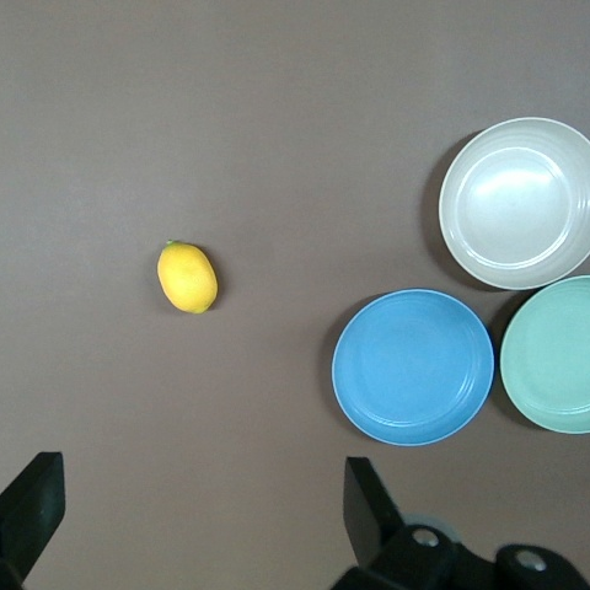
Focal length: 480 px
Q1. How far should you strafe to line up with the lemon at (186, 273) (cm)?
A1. left: 4.5

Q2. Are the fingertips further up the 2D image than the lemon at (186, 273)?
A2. Nope

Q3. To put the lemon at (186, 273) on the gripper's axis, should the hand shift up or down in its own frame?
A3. up

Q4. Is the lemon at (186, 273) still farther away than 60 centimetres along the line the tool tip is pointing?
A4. Nope

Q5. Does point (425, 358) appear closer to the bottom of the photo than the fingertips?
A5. Nope

